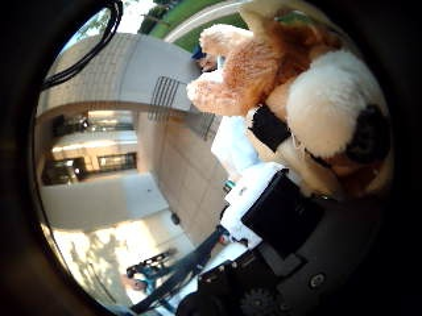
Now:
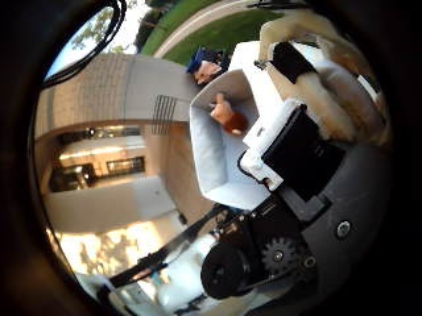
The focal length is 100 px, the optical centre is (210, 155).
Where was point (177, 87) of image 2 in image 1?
[180, 71]
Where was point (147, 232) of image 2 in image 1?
[137, 232]
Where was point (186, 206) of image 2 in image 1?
[180, 205]
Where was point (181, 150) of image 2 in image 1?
[177, 145]
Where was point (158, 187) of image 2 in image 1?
[150, 185]
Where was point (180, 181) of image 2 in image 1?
[174, 178]
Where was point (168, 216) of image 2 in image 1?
[159, 215]
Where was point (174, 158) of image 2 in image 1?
[169, 153]
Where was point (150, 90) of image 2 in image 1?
[152, 71]
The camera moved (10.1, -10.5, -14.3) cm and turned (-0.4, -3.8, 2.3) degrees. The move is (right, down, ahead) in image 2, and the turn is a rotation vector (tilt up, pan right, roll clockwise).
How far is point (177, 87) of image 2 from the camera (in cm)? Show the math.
Same point in image 1: (180, 71)
Lens distortion: too large to triangulate
Depth ~ 115.4 cm
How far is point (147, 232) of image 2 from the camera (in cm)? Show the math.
Same point in image 1: (137, 232)
Lens distortion: too large to triangulate
Depth ~ 207.5 cm
